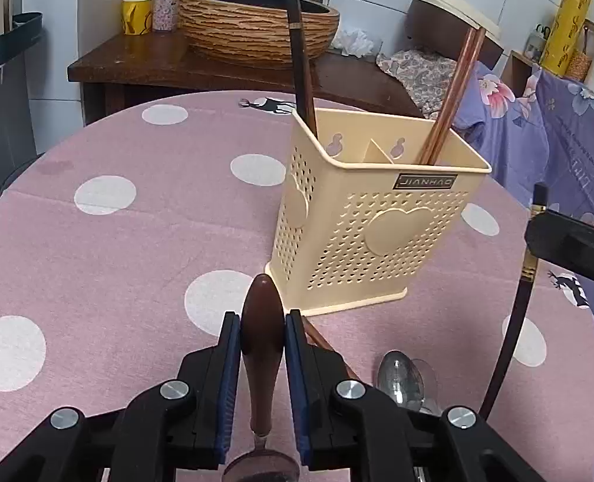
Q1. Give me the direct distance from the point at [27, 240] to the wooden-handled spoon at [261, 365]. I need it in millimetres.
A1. 294 mm

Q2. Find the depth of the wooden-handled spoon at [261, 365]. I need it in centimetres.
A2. 11.9 cm

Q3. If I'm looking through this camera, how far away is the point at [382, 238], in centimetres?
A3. 25.0 cm

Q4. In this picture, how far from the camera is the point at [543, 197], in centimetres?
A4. 12.4 cm

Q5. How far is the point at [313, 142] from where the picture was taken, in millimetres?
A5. 200 mm

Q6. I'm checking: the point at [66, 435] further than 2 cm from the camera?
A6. yep

